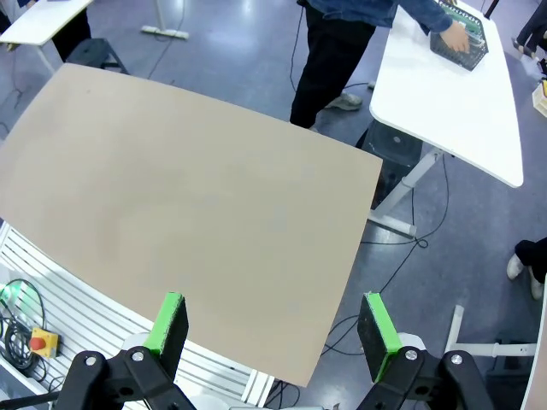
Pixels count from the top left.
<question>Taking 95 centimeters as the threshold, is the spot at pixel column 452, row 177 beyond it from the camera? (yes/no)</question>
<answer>yes</answer>
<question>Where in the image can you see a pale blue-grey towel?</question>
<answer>not found</answer>
